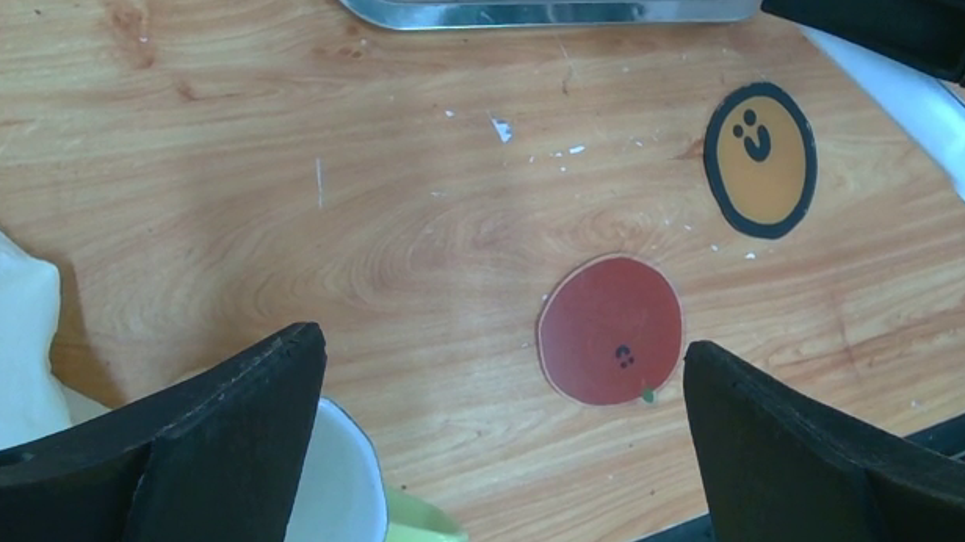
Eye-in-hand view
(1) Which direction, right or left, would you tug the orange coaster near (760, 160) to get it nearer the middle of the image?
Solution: Left.
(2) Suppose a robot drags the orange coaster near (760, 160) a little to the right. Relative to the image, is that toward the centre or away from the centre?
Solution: Away from the centre.
